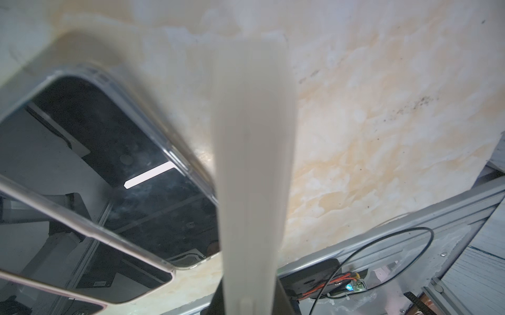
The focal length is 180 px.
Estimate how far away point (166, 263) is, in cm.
15.9
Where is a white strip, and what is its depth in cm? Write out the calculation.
Position in the image: (169, 165)
Opposite edges: (124, 185), (173, 163)
Size in the image = sqrt((173 - 124)**2 + (185 - 163)**2) = 54 px
True size ~ 3.2 cm
Distance = focal length * true size / size in the image = 180 * 3.2 / 54 = 10.7 cm
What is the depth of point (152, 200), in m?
0.116
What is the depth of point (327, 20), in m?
0.084
